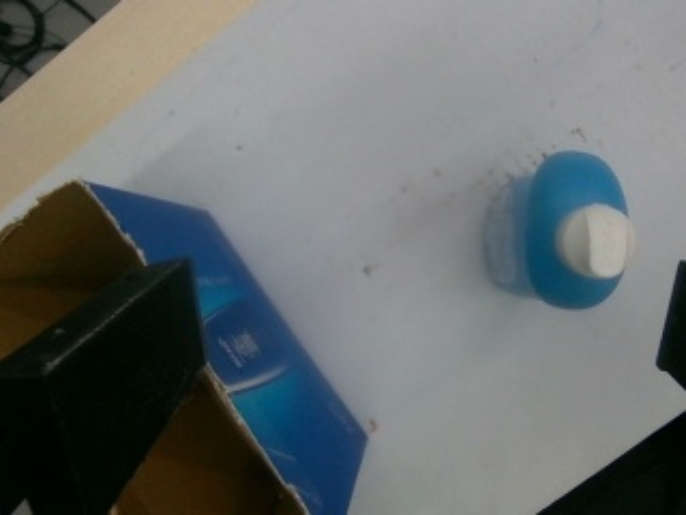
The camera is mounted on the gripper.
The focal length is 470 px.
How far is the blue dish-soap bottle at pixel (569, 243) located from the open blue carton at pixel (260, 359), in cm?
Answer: 21.0
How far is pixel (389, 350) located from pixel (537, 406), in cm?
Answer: 13.5
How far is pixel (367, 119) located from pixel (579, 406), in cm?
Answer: 30.6
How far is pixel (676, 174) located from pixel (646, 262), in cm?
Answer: 7.7
